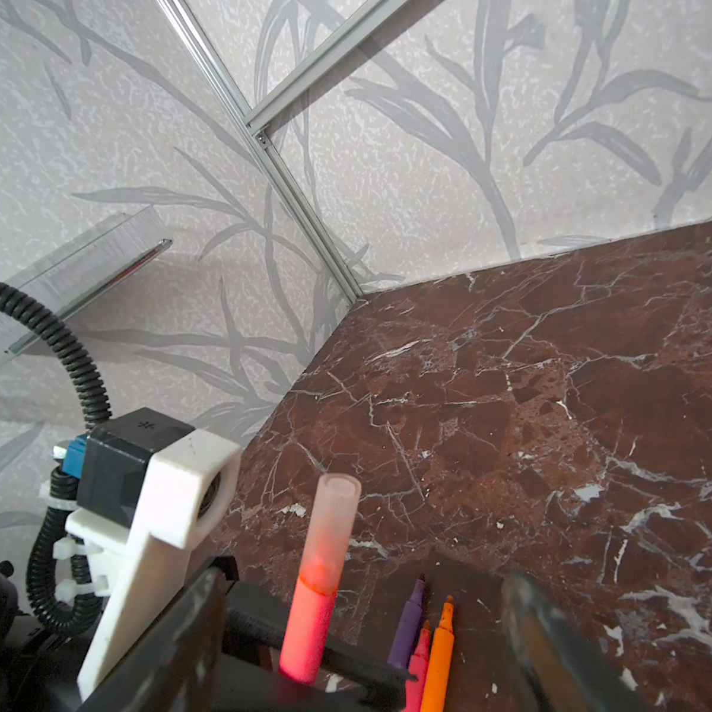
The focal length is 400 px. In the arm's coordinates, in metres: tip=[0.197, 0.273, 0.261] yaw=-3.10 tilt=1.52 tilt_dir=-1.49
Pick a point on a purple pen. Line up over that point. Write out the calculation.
Purple pen: at (410, 619)
Spot straight below the gripper: below the image
Error right in the image ≈ -0.097 m
Error up in the image ≈ 0.127 m
Image right, in the arm's axes = (cos(yaw), sin(yaw)) = (cos(-3.10), sin(-3.10)) = (-0.999, -0.042)
Image up, in the arm's axes = (-sin(yaw), cos(yaw)) = (0.042, -0.999)
Move = error right × image right + error up × image up = -0.097 × (-0.999, -0.042) + 0.127 × (0.042, -0.999) = (0.102, -0.123) m
New position = tip + move = (0.197, 0.273) + (0.102, -0.123) = (0.299, 0.150) m
Distance to move = √(0.102² + (-0.123)²) = 0.160 m
Already lined up (within 0.02 m)? 0.160 ≥ 0.02, so no
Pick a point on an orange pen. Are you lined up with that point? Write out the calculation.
Orange pen: at (441, 647)
Spot straight below the gripper: below the image
Error right in the image ≈ -0.073 m
Error up in the image ≈ 0.101 m
Image right, in the arm's axes = (cos(yaw), sin(yaw)) = (cos(-3.10), sin(-3.10)) = (-0.999, -0.042)
Image up, in the arm's axes = (-sin(yaw), cos(yaw)) = (0.042, -0.999)
Move = error right × image right + error up × image up = -0.073 × (-0.999, -0.042) + 0.101 × (0.042, -0.999) = (0.077, -0.098) m
New position = tip + move = (0.197, 0.273) + (0.077, -0.098) = (0.274, 0.175) m
Distance to move = √(0.077² + (-0.098)²) = 0.125 m
Lined up (within 0.02 m)? 0.125 ≥ 0.02, so no
